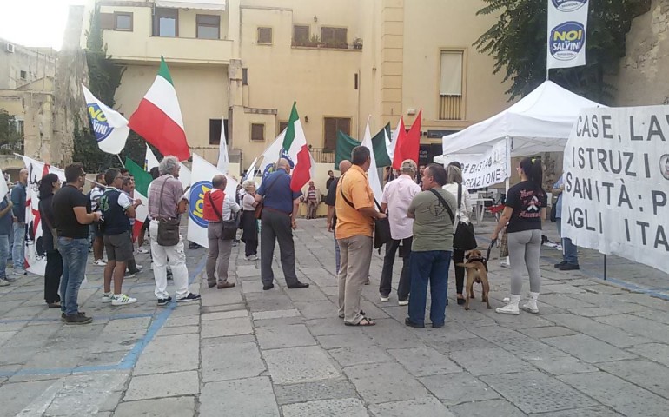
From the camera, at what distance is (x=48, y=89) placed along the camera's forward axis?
31.4 m

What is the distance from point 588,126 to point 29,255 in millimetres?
7776

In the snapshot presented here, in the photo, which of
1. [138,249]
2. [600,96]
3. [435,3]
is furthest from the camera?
[435,3]

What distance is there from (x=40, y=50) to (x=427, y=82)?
3590 centimetres

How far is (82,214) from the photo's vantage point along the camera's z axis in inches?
235

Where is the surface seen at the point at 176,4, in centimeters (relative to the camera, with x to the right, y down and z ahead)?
(-809, -1046, 2739)

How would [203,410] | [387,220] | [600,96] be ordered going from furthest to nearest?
[600,96], [387,220], [203,410]

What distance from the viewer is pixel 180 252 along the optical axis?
6.95m

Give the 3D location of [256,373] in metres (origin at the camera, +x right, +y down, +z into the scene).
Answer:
(-0.66, 1.40, 4.54)

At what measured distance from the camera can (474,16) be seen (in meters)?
19.3

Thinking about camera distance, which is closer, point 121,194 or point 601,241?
point 601,241

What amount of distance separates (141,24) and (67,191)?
23906 millimetres

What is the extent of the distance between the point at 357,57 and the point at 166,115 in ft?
68.2

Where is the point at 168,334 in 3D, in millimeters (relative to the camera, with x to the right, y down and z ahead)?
(-1792, 1359, 5777)

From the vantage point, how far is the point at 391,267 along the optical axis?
6.93 m

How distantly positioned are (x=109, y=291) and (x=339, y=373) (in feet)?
14.1

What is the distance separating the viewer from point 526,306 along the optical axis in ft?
20.6

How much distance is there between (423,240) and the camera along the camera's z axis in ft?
18.4

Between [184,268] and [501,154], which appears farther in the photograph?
[501,154]

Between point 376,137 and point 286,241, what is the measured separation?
2.97 metres

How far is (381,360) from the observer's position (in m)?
4.74

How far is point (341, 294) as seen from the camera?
6.13 m
